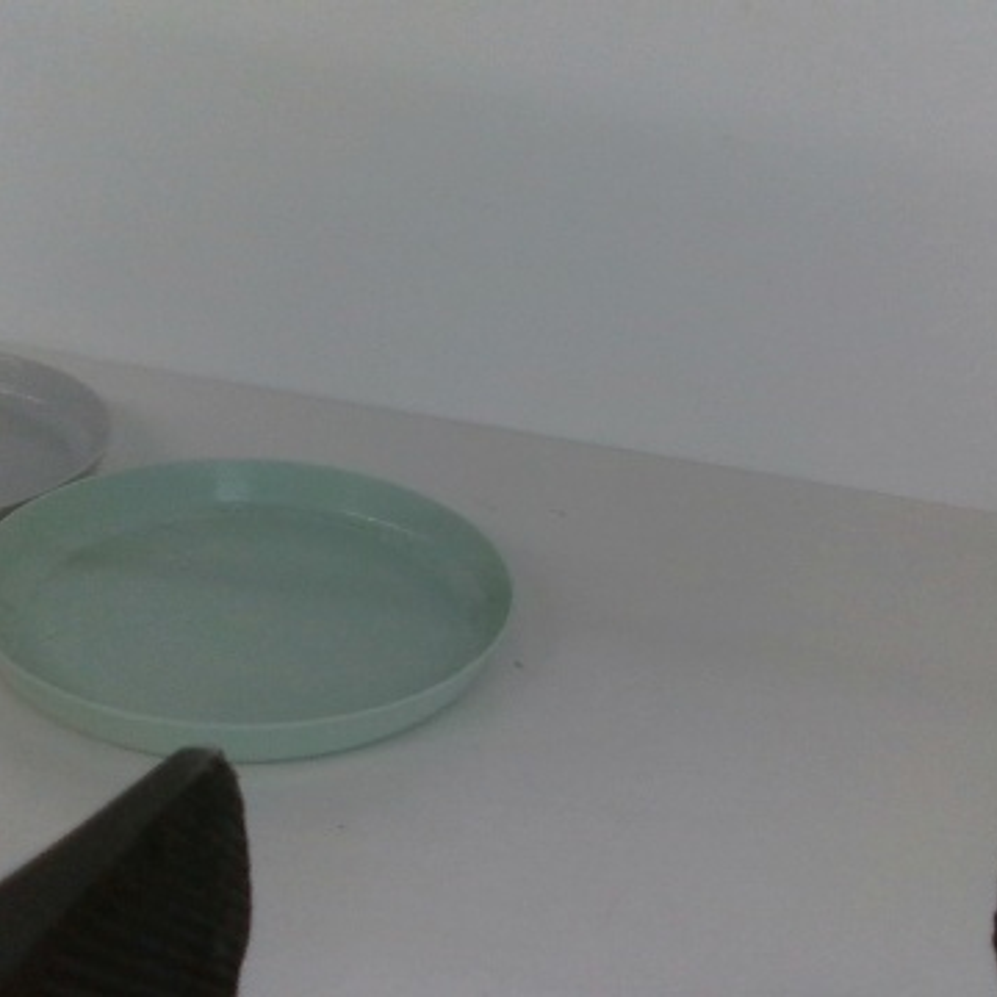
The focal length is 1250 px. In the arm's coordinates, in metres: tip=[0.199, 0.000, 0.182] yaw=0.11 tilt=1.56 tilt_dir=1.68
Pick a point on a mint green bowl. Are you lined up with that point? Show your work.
Mint green bowl: at (236, 599)
Going straight down, the gripper lands: below the picture
Offset right in the picture: about -0.113 m
Offset up in the picture: about 0.314 m
Picture right, in the arm's axes = (cos(yaw), sin(yaw)) = (cos(0.11), sin(0.11)) = (0.994, 0.110)
Picture up, in the arm's axes = (-sin(yaw), cos(yaw)) = (-0.110, 0.994)
Move = offset right * picture right + offset up * picture up = -0.113 * (0.994, 0.110) + 0.314 * (-0.110, 0.994) = (-0.147, 0.300) m
Goal = tip + move = (0.199, 0.000) + (-0.147, 0.300) = (0.052, 0.300) m
Distance to move = sqrt((-0.147)^2 + 0.300^2) = 0.334 m
Lined up (within 0.02 m)? 0.334 >= 0.02, so no
